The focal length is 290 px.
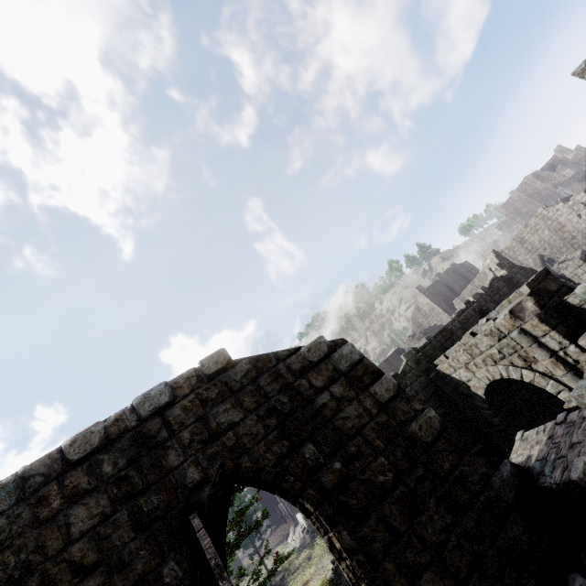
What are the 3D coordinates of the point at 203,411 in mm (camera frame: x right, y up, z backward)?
(-1607, -2134, -5273)

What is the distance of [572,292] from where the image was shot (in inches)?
308

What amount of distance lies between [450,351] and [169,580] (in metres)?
10.6

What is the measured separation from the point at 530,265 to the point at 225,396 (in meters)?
35.4

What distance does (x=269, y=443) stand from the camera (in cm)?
506

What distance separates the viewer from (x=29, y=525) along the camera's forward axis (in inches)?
166

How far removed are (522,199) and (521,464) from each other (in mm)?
95204

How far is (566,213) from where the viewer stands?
25812mm

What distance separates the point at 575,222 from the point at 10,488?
3695cm

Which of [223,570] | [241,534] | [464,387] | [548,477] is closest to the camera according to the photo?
[223,570]

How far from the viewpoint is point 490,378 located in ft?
33.1

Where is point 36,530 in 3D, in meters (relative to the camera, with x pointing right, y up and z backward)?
(-3.67, -3.40, -4.19)

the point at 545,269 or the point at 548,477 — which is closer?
the point at 548,477

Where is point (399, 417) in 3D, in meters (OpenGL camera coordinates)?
(2.00, -2.32, -5.48)

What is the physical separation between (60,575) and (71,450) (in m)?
1.55

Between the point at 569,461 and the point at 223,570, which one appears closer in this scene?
the point at 223,570

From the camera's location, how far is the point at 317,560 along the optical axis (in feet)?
63.6

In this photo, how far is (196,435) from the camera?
16.5 feet

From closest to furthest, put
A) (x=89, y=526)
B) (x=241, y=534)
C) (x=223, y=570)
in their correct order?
(x=223, y=570), (x=89, y=526), (x=241, y=534)

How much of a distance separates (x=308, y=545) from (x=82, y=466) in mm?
26578

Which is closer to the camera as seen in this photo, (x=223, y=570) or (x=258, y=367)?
(x=223, y=570)

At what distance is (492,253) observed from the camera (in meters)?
18.2

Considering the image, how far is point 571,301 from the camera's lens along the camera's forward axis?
7922 millimetres
